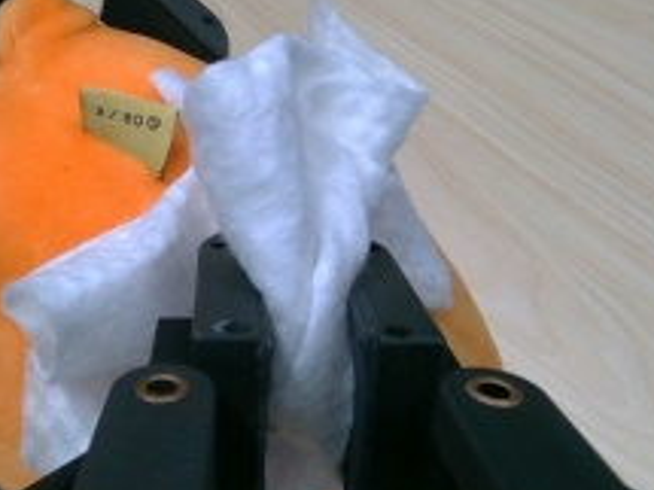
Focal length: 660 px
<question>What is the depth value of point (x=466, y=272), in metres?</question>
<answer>0.24 metres</answer>
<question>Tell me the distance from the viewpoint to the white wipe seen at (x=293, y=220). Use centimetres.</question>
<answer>9 centimetres</answer>
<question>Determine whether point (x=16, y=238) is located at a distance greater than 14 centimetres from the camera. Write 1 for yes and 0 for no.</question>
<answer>0</answer>
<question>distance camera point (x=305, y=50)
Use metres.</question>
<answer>0.10 metres</answer>
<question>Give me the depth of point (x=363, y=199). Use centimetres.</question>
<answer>10 centimetres</answer>
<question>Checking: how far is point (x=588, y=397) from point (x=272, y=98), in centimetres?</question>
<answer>16 centimetres</answer>
